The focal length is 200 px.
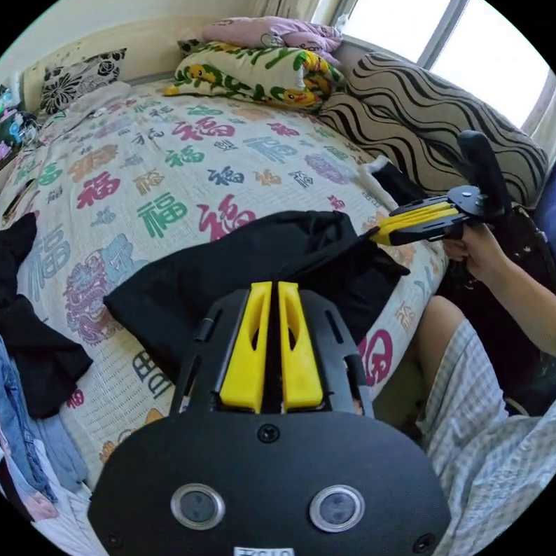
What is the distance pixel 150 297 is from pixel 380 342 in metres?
0.462

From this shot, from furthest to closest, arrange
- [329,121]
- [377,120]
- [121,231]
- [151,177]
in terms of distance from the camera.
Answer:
1. [329,121]
2. [377,120]
3. [151,177]
4. [121,231]

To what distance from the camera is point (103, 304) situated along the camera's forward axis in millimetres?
278

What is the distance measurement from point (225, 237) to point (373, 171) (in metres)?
0.644

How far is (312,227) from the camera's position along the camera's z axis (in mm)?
427

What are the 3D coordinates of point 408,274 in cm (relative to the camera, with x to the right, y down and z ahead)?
(36.1, -1.1, 47.5)

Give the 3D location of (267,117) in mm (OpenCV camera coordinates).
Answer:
(-50, -806, 794)

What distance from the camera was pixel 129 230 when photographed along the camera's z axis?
0.351 metres

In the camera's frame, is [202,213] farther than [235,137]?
No

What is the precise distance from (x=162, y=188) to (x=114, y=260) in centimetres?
22.5

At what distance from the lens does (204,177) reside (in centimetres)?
46.6

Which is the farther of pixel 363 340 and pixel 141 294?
pixel 363 340

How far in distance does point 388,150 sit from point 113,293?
1.239 meters

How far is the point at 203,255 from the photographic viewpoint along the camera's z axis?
0.338m

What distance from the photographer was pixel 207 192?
0.444 m

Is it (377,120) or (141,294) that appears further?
(377,120)

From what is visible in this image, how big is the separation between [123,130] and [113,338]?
864mm

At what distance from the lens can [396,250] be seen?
1.721 ft

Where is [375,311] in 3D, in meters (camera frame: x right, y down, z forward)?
(0.224, 0.077, 0.415)

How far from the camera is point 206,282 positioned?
0.318 metres

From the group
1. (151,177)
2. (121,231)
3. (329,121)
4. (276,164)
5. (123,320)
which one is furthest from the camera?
(329,121)

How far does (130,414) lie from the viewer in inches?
8.60

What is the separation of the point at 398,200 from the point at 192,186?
2.314ft
